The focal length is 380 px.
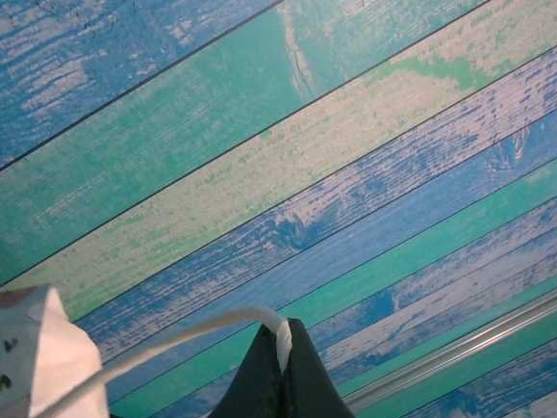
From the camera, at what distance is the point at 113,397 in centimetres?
56.7

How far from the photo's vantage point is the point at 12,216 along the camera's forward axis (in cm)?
32.8

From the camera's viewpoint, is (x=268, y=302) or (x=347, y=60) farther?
(x=268, y=302)

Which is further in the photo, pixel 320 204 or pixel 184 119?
pixel 320 204

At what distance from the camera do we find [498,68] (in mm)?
400

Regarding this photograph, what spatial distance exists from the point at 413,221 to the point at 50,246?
44.3 cm

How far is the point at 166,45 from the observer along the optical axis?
28.2 centimetres

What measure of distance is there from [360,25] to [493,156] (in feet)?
0.95

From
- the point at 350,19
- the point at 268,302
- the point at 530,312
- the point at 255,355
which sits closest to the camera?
the point at 255,355

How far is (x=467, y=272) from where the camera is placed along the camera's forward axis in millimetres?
673

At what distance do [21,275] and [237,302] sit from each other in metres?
0.26

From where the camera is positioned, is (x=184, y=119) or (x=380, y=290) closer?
(x=184, y=119)

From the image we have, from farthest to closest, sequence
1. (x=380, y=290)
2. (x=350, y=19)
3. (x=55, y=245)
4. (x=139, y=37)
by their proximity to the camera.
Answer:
(x=380, y=290) > (x=55, y=245) > (x=350, y=19) > (x=139, y=37)

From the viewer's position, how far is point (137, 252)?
40.3cm

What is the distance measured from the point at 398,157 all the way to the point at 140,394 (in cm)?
52.2

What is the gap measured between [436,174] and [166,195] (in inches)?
13.08

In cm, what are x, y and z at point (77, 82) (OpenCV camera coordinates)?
(-15.0, -9.4, 27.8)

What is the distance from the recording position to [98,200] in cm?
34.9

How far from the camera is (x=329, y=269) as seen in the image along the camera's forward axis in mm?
539

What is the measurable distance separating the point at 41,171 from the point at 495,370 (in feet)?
3.04

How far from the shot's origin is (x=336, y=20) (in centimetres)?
31.1

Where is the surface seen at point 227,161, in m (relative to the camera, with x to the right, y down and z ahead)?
(-0.050, -0.046, 0.367)

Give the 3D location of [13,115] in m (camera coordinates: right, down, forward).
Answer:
(-0.198, -0.070, 0.277)
